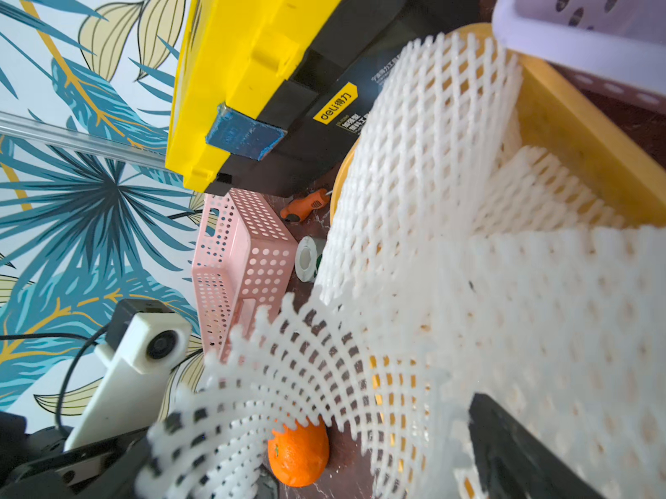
**Question:** How much should the end effector move right or left, up or down, and forward or back to get to the orange at <299, 447>, in cm?
**Answer:** 4.0 left, then 21.9 down, then 11.4 forward

**Question:** How far does the hand need to go straight ahead to be even with the orange-handled screwdriver at <299, 208>, in cm? Just the number.
**Answer:** 30.8

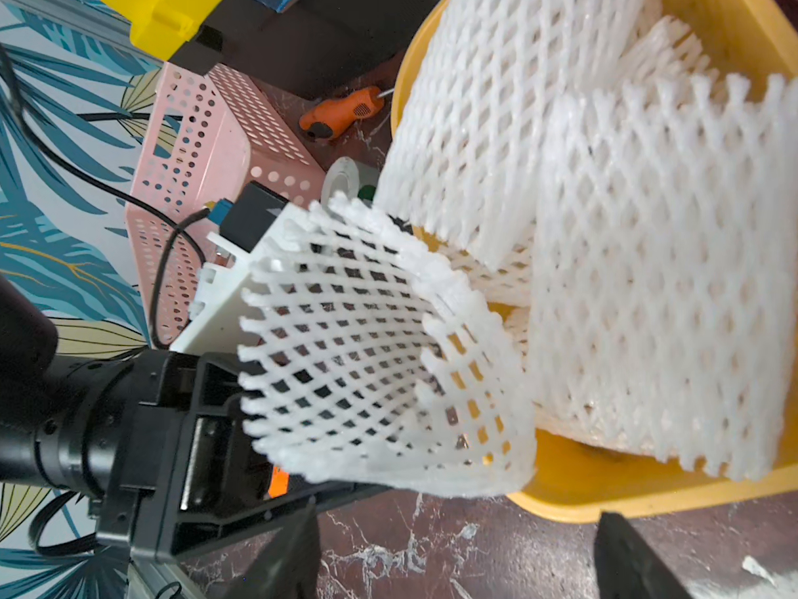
**Question:** How much should the end effector move right or left, up or down, and forward or back to get to the orange-handled screwdriver at <334, 114>, in cm?
**Answer:** 10.7 left, then 3.7 up, then 34.4 forward

